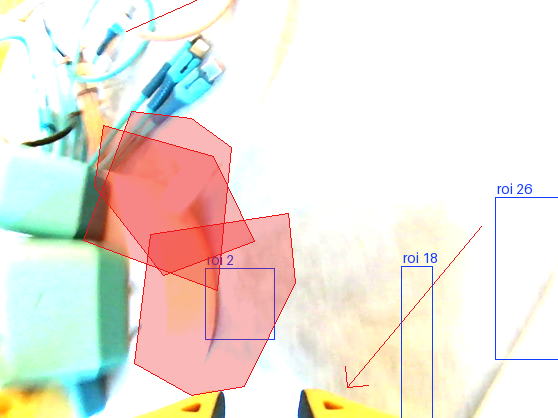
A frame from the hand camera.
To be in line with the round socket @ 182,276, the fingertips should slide 1.0 inches left.
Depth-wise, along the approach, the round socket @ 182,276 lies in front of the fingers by 1.1 inches.
